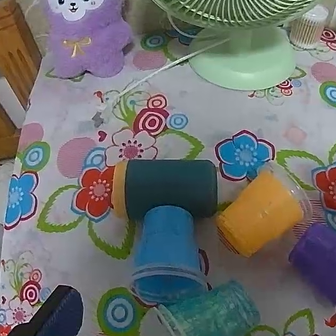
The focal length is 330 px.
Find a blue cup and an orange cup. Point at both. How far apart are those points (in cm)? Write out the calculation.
Blue cup: pixel (166, 251), depth ≈ 29.5 cm
Orange cup: pixel (262, 215), depth ≈ 32.0 cm
Gap in the image plane ≈ 9.6 cm
Depth gap = 32.0 - 29.5 = 2.5 cm
Straight-line distance = sqrt(gap in the image plane^2 + depth gap^2) = sqrt(9.6^2 + 2.5^2) = 9.9 cm
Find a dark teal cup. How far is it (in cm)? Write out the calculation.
Pixel: (168, 188)
Edge pixels: (114, 191), (218, 191)
Size in pixels = 218 - 114 = 104 px
Physical size ≈ 10.8 cm
Distance from the camera = focal length * physical size / size in pixels = 330 * 10.8 / 104 = 34.3 cm
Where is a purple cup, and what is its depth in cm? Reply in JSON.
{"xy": [331, 262], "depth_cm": 29.7}
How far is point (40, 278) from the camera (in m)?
0.34
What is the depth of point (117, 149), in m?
0.42
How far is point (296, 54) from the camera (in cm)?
52.0
